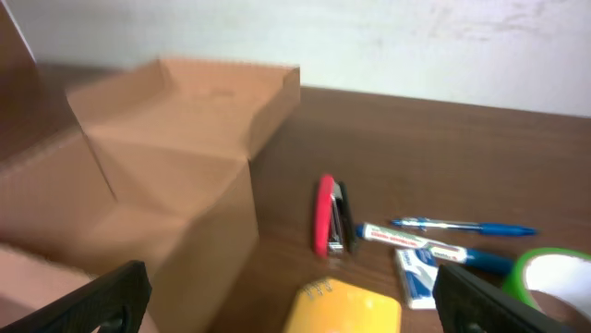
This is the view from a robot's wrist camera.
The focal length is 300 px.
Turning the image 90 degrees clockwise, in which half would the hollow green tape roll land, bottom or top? bottom
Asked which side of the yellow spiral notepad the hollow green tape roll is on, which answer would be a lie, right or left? left
